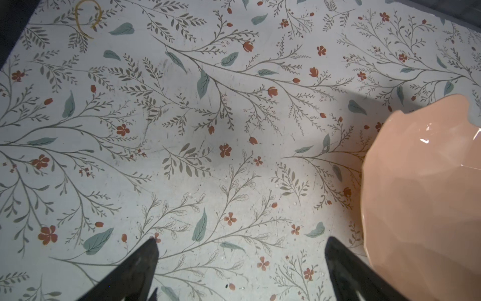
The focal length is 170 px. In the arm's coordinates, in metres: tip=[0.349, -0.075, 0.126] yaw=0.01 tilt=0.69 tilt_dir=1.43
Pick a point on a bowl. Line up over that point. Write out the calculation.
Bowl: pixel (421, 195)
Going straight down, the gripper lands at: (227, 217)
Error right in the picture ≈ 0.271 m
Error up in the picture ≈ 0.023 m
Picture right, in the arm's axes = (cos(yaw), sin(yaw)) = (cos(0.01), sin(0.01)) = (1.000, 0.010)
Picture up, in the arm's axes = (-sin(yaw), cos(yaw)) = (-0.010, 1.000)
Move = error right × picture right + error up × picture up = 0.271 × (1.000, 0.010) + 0.023 × (-0.010, 1.000) = (0.271, 0.026) m
New position = tip + move = (0.349, -0.075) + (0.271, 0.026) = (0.620, -0.049) m
Distance to move = √(0.271² + 0.026²) = 0.272 m
Lined up before moving (within 0.02 m)? 0.272 ≥ 0.02, so no
